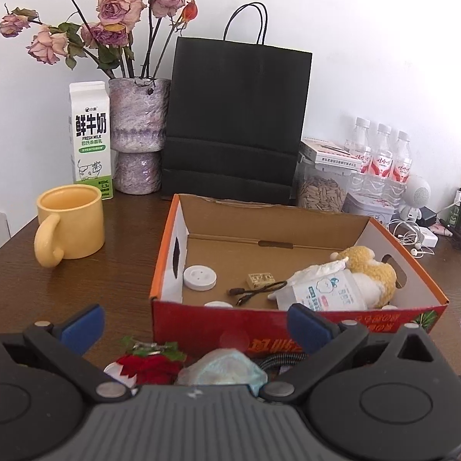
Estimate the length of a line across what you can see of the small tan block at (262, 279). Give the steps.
Real size: about 3.6 cm
Opposite edges: (246, 281), (274, 278)
Apparent size = sqrt((274 - 246)^2 + (281 - 278)^2) = 28 px
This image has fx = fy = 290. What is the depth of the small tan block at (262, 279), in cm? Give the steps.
Distance = focal length * real size / apparent size = 290 * 3.6 / 28 = 37.3 cm
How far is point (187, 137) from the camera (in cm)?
52.2
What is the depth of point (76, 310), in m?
0.29
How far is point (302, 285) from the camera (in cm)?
27.3
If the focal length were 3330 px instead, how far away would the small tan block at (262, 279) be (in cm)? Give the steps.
Distance = focal length * real size / apparent size = 3330 * 3.6 / 28 = 428.1 cm
